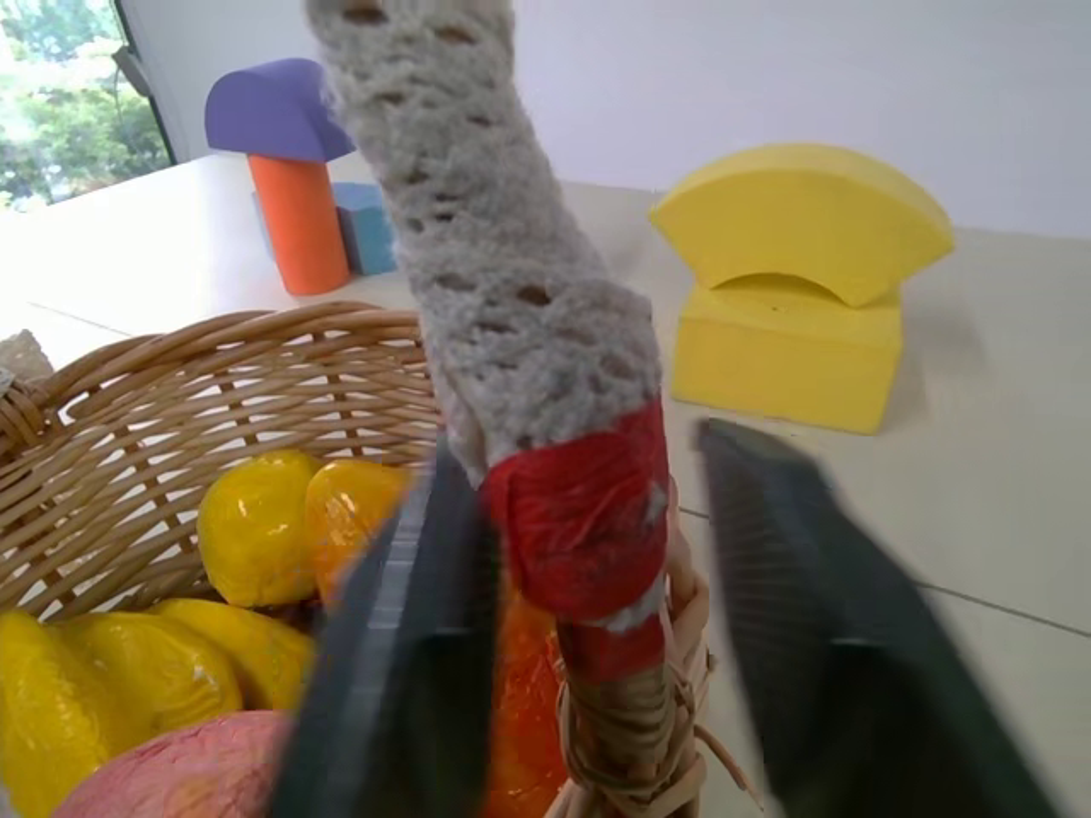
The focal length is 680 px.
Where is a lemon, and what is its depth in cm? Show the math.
Pixel: (251, 541)
Edges: (254, 606), (260, 456)
Span in pixels = √((260 − 254)² + (606 − 456)²) = 150 px
True span ≈ 4.6 cm
Depth = focal length × true span / span in pixels = 680 × 4.6 / 150 = 20.9 cm
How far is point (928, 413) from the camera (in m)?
0.32
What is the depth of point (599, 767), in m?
0.09
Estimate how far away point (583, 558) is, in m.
0.07
